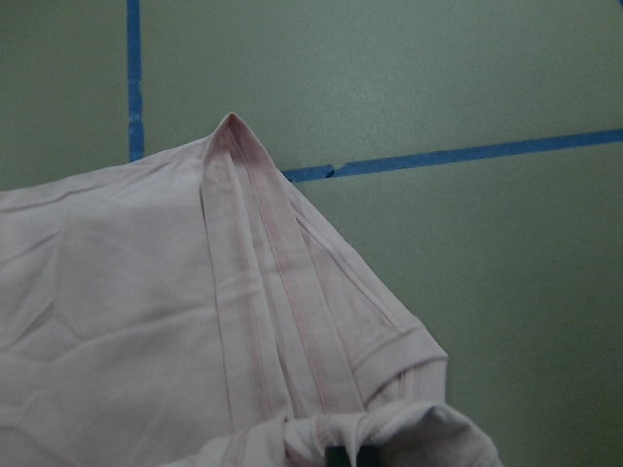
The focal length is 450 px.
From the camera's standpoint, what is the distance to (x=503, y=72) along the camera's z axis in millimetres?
337

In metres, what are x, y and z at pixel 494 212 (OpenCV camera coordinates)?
(0.118, -0.013, 0.292)

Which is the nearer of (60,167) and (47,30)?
(60,167)

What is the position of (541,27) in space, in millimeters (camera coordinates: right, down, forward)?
(182, -162, 356)

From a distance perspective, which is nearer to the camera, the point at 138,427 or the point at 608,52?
the point at 138,427

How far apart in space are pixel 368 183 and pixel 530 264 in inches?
4.43

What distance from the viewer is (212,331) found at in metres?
0.259

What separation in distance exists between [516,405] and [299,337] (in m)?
0.125

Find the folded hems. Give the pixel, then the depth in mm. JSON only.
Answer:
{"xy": [264, 322], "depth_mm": 261}

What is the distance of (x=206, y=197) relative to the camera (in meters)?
0.289

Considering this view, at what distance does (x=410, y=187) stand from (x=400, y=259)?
0.051m

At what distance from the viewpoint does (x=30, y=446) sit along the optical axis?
9.14 inches

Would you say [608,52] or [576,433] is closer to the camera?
[576,433]

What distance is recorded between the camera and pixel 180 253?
27.5 centimetres

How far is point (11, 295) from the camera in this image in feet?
0.858

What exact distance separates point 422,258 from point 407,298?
0.092 ft

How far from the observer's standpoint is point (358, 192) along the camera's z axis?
295 mm

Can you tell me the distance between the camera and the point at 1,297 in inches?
10.26
